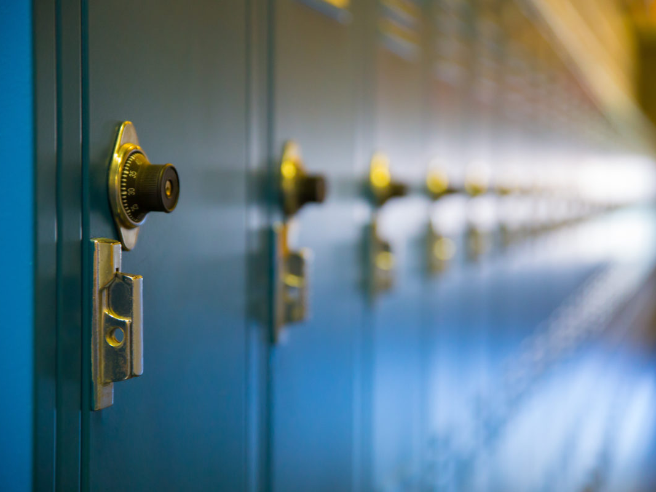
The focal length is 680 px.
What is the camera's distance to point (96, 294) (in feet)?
1.87

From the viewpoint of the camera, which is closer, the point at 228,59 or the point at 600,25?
the point at 228,59

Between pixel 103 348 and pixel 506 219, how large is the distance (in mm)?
1930

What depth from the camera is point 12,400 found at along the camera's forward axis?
0.52 m

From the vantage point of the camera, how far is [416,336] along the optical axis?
1498 millimetres

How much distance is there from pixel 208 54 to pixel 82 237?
0.98 feet

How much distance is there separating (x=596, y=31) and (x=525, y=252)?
4.13 m

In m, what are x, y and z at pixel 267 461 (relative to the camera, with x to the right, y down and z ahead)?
(-0.08, 0.29, 0.92)

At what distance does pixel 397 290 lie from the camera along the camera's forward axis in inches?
55.1

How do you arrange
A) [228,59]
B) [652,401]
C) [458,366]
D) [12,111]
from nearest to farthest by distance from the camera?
[12,111], [228,59], [458,366], [652,401]

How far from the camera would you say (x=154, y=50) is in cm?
67

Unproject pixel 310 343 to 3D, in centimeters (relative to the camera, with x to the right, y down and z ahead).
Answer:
(-3, 15, 104)

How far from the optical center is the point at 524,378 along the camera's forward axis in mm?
2536

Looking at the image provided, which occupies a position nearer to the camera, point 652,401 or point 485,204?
point 485,204

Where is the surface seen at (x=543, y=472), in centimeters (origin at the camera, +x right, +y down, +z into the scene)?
(94, 98, 294)

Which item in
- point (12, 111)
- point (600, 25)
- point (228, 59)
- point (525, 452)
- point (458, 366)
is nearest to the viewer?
point (12, 111)

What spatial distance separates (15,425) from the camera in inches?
20.6

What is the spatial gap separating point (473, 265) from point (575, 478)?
8.61 feet

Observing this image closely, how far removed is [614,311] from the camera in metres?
5.80

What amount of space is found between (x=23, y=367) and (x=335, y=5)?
78 centimetres

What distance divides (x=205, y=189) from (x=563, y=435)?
3.19 meters

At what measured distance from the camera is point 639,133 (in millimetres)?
8329

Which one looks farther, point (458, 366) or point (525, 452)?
point (525, 452)
